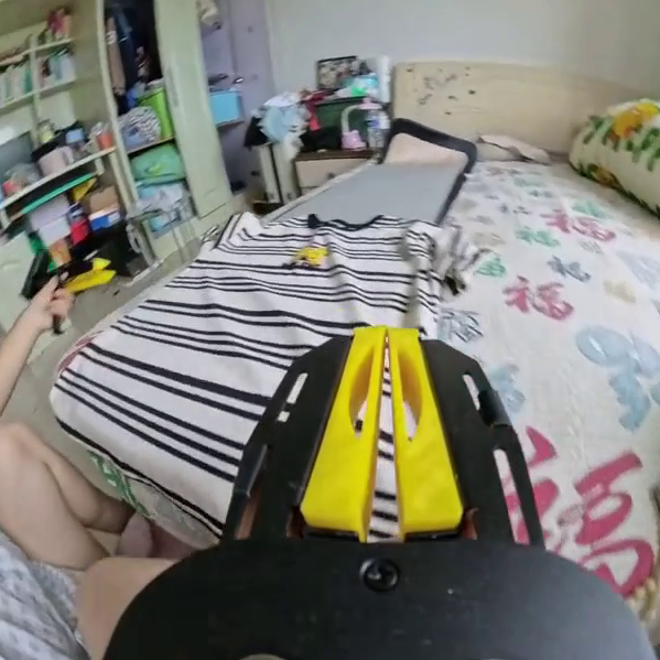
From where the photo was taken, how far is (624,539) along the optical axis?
144mm

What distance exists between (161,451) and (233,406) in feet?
0.317

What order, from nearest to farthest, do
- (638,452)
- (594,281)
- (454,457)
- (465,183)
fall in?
(454,457)
(638,452)
(594,281)
(465,183)

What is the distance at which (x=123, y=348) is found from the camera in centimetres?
45.0

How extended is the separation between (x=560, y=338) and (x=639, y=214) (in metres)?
0.911

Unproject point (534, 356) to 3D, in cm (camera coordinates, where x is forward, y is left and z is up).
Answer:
(32.3, -24.9, -3.2)

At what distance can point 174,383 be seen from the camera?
37.0cm

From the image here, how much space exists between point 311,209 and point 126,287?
1.707 m

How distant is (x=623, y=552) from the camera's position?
0.137 m

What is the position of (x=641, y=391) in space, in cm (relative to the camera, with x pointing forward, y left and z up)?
(23.8, -36.3, -7.3)

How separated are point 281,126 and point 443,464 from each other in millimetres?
2279

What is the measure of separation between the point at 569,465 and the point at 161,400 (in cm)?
45.2

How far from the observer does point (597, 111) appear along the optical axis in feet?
3.664

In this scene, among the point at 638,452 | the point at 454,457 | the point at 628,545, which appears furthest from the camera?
the point at 638,452

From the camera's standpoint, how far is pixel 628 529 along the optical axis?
14.8cm

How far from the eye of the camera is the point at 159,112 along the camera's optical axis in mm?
1794

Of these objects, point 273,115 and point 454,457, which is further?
point 273,115

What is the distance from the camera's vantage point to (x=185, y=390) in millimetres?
359

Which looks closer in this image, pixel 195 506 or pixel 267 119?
pixel 195 506

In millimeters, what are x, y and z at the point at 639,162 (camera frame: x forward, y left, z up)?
(665, -1110, 653)

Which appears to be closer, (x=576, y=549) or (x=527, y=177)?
(x=576, y=549)

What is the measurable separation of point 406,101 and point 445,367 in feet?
7.638

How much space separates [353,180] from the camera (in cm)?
116.3
